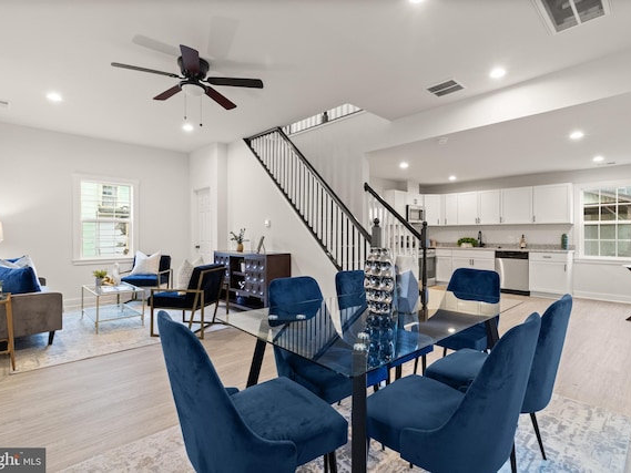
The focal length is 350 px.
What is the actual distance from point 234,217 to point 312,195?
6.12 feet

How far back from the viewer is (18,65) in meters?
3.42

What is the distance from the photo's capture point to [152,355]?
3.50 metres

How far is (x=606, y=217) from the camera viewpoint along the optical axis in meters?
6.32

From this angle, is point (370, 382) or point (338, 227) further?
point (338, 227)

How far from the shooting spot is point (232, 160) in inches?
249

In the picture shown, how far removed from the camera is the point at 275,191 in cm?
550

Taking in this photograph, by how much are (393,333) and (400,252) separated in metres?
2.87

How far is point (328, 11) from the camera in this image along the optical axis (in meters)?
2.47

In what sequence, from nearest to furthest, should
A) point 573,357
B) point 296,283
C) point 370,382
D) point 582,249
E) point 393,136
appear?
point 370,382 → point 296,283 → point 573,357 → point 393,136 → point 582,249

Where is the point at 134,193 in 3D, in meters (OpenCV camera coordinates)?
(-3.33, -0.80, 6.49)

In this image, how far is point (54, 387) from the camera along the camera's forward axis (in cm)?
278

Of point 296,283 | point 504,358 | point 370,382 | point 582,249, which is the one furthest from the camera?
point 582,249

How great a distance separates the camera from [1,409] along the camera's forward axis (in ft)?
7.97

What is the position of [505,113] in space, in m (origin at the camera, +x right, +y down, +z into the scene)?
(1.97, -1.28, 3.56)

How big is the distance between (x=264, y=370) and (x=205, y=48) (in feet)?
9.42

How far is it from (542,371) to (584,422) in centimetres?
111

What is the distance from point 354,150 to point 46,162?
191 inches

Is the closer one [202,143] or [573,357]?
[573,357]

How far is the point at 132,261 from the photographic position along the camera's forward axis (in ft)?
21.0

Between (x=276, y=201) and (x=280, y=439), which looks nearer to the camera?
(x=280, y=439)

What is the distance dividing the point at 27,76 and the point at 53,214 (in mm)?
2652

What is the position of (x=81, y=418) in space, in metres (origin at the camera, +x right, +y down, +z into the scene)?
(-1.54, 1.20, 2.32)
